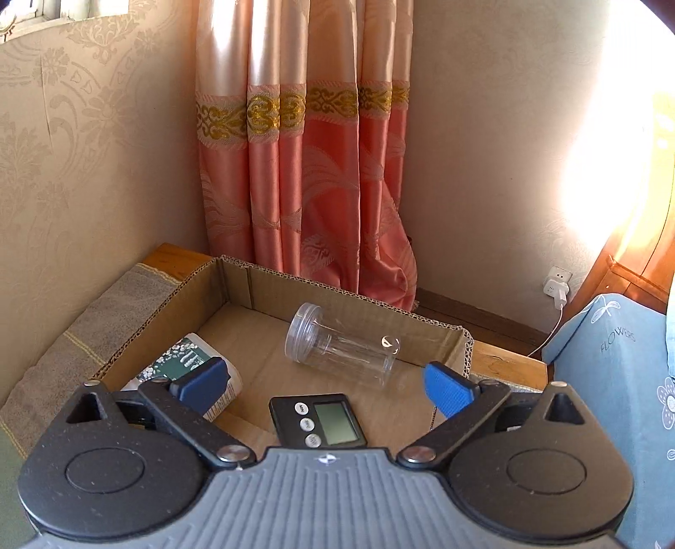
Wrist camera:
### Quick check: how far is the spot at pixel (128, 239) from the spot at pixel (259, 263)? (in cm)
21.7 centimetres

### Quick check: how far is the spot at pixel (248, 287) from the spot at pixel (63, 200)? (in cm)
26.0 centimetres

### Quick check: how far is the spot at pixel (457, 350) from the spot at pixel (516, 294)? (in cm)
89.9 centimetres

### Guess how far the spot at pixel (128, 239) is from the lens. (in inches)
15.3 inches

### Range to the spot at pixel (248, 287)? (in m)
0.309 metres

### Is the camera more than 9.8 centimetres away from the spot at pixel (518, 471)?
nope

